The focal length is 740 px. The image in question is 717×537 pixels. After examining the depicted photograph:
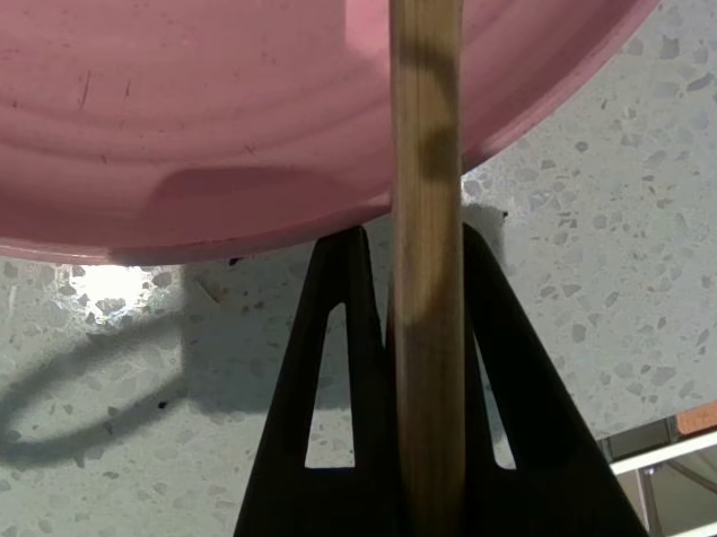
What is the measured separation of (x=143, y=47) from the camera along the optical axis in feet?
0.460

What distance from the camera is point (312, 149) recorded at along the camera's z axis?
0.139 metres

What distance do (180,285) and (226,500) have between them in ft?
0.167

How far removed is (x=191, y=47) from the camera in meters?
0.141

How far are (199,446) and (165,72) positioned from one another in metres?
0.078

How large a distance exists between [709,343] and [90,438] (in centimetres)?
13.7

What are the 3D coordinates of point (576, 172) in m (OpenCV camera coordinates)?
(0.044, -0.020, 0.153)

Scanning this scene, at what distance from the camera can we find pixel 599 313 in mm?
160

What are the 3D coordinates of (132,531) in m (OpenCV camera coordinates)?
(-0.051, 0.060, 0.162)

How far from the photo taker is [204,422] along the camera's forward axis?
15.7 centimetres

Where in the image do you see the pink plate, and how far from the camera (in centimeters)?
(116, 93), 14.0 centimeters

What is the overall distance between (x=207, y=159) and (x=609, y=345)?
0.310ft

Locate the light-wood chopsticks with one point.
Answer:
[428,93]

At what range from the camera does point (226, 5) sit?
0.460 ft

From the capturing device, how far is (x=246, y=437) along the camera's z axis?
159 mm

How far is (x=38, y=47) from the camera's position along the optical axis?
13.7 centimetres
